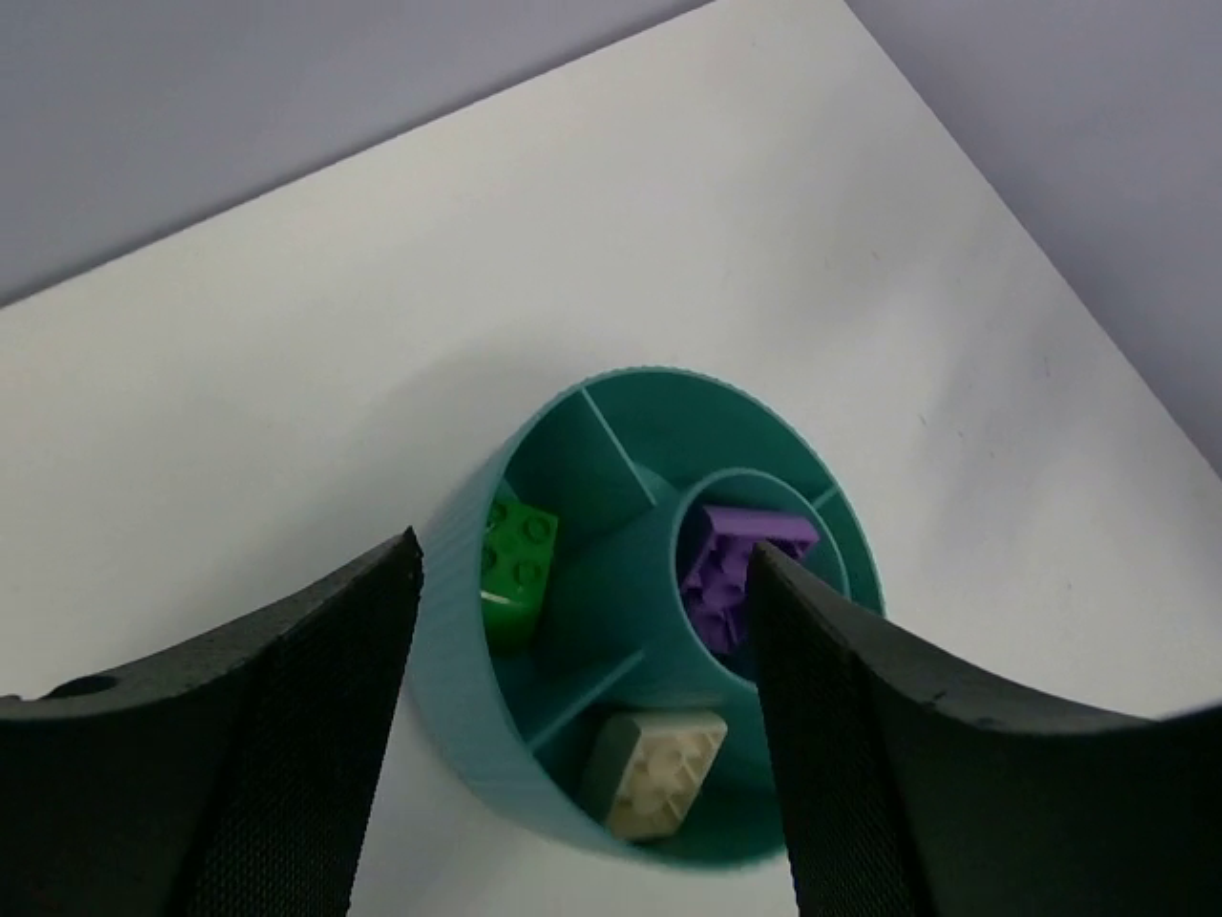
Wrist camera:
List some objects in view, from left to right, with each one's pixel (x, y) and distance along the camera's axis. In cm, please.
- green toy block: [518, 543], 24.7 cm
- teal round divided container: [621, 457], 22.3 cm
- purple toy block: [713, 587], 21.2 cm

